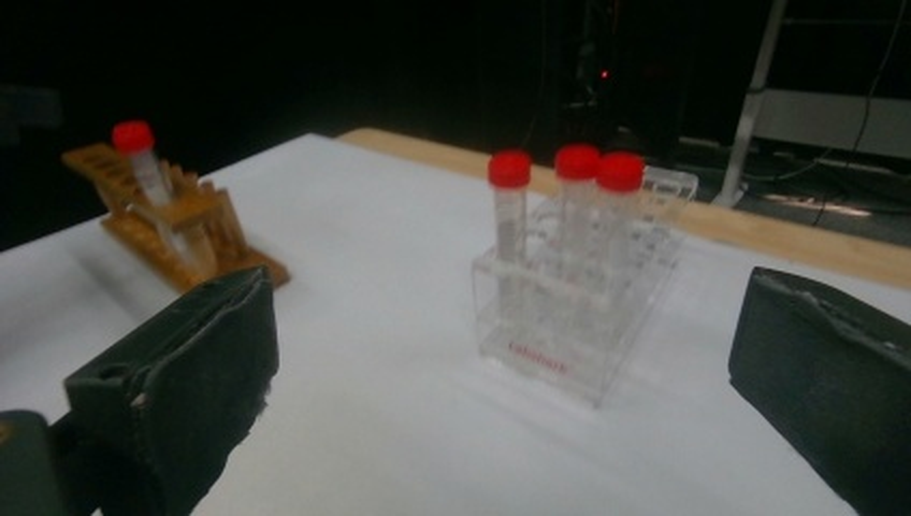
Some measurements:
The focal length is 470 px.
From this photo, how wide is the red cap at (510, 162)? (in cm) About 1.9cm
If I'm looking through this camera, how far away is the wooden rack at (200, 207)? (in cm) About 31.1cm
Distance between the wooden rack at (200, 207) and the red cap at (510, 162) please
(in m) About 0.215m
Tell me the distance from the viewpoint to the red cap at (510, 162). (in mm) About 225mm
